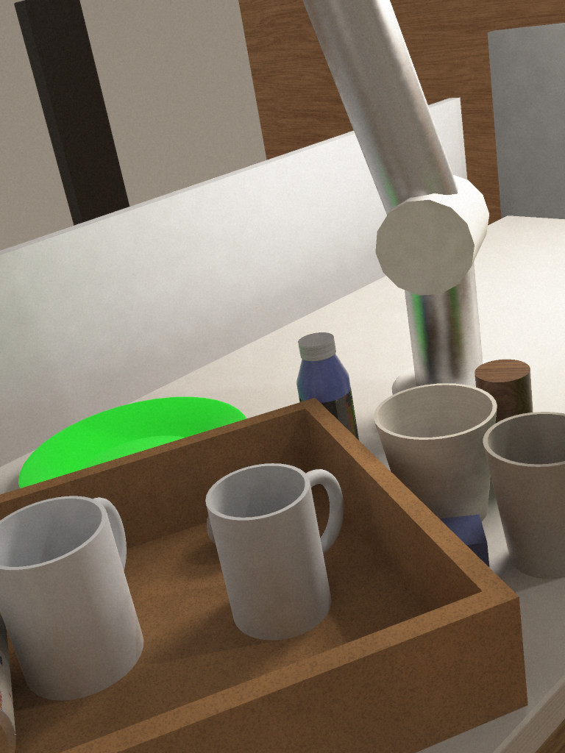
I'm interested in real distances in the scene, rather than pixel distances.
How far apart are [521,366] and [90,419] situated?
43.7cm

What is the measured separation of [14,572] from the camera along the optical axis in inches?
20.57

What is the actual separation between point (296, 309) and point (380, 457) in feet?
1.65

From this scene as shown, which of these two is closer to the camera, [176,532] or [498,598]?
[498,598]

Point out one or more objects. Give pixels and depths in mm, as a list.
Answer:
- mug (274, 547): 550 mm

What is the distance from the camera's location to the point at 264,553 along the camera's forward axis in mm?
551

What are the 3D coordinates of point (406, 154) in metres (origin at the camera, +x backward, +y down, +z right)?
(-0.712, -0.177, 0.099)

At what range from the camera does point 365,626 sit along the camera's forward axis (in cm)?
57.6

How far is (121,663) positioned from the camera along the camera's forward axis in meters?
0.57

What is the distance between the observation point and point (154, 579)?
664mm

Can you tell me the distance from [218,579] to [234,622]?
54mm

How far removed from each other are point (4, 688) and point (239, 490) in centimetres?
18.9

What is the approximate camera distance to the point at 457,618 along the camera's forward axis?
1.509 ft

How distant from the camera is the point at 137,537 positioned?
27.84 inches

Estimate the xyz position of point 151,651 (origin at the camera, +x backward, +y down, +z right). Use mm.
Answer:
(-589, 181, -86)

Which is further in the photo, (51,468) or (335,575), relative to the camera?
(51,468)

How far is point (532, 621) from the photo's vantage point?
557 millimetres

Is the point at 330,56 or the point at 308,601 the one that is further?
the point at 330,56
